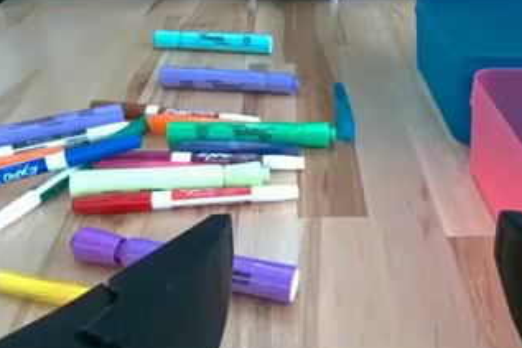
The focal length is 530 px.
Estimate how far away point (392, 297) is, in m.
0.275
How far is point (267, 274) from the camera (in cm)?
26.7
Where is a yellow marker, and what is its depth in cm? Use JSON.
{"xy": [12, 282], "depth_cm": 26.7}
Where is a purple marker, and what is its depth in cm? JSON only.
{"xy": [206, 78], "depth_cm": 46.1}
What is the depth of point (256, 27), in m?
0.605
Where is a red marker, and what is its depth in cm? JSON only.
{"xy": [144, 200], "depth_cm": 32.2}
